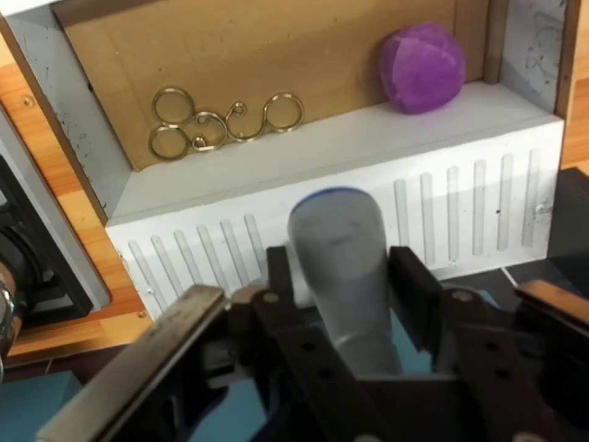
| nearer to lens (the surface at (531, 137) / the surface at (476, 266)) | surface at (531, 137) |
| nearer to lens (the surface at (148, 40) / the surface at (172, 321)) | surface at (172, 321) |
| nearer to lens (the surface at (34, 153) / the surface at (145, 253)) | surface at (34, 153) |
